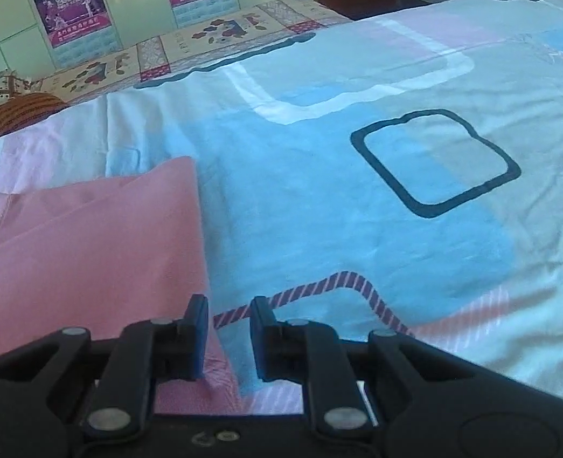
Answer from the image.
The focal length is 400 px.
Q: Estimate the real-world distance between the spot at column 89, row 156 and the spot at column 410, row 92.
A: Approximately 32.3 centimetres.
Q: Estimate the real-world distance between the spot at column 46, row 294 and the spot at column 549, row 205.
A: Approximately 35.4 centimetres.
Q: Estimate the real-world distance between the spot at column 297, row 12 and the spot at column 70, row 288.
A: Approximately 168.3 centimetres.
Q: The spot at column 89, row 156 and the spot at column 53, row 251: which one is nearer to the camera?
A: The spot at column 53, row 251 is the nearer one.
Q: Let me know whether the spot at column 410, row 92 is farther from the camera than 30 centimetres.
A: Yes.
